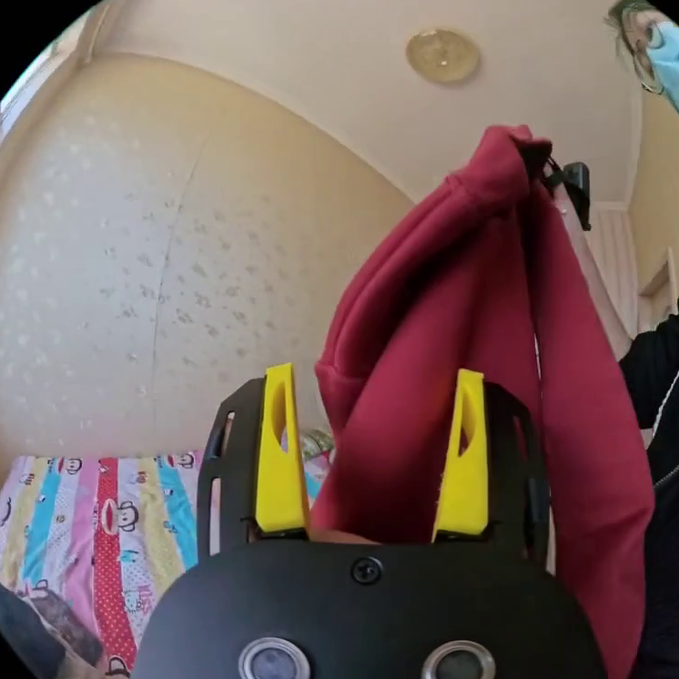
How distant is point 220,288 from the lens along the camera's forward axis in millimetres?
1740

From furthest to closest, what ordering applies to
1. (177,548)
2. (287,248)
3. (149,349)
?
(287,248) > (149,349) > (177,548)

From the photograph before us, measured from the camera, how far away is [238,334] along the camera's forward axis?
1.845 m

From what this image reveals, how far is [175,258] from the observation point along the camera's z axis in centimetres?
150.6

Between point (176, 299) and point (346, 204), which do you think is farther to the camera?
point (346, 204)

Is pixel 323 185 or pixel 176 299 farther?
pixel 323 185

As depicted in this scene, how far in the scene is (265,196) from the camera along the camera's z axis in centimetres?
188.2

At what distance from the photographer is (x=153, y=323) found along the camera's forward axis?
1448mm

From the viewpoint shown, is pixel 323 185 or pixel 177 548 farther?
pixel 323 185

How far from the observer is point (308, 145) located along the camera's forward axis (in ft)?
6.808

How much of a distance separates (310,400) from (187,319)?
123.0 cm

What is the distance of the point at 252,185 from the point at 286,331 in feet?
3.980

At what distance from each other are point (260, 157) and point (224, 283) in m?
1.091

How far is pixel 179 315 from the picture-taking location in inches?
61.41

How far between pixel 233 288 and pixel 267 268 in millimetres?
314

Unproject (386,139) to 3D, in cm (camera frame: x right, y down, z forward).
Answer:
(39.4, -207.8, 220.0)

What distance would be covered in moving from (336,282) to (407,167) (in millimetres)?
1656

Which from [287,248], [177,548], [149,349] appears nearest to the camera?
[177,548]

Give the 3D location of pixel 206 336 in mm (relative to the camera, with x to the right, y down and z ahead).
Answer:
(-933, -41, 1690)

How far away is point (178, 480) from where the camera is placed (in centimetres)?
121.8

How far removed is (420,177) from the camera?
2697mm

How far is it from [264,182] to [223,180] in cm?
34.3

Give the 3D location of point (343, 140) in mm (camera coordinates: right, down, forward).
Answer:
(-35, -2094, 2286)
